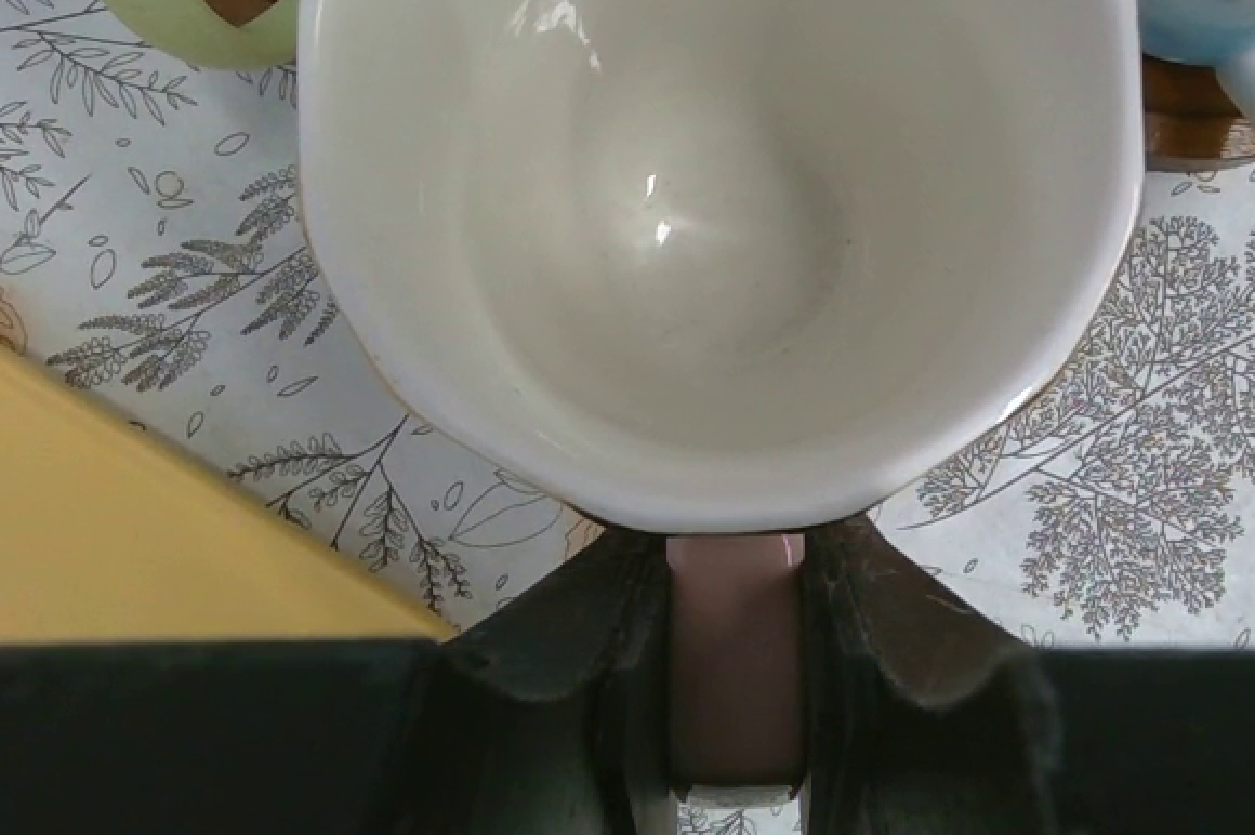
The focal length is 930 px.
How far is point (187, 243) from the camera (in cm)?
20.5
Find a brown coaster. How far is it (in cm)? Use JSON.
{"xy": [1197, 133], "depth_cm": 20.3}
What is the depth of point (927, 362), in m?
0.102
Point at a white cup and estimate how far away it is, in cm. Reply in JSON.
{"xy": [725, 124], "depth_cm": 13.1}
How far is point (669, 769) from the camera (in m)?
0.094
